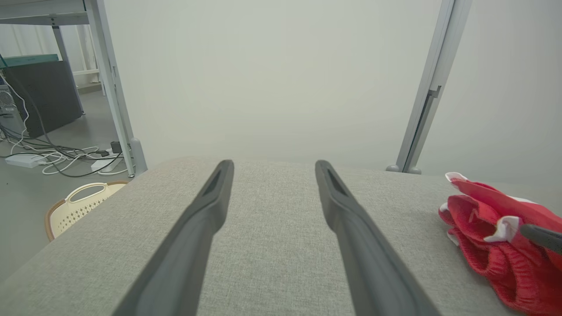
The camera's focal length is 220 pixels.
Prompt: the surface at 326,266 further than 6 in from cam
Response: Yes.

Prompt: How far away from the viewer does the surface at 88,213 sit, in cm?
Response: 33.0 cm.

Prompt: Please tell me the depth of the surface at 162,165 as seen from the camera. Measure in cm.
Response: 47.4 cm.

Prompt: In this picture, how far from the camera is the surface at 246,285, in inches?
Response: 8.3 in.

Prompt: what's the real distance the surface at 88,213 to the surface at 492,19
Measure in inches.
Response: 38.1 in.

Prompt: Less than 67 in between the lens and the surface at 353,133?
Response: Yes.

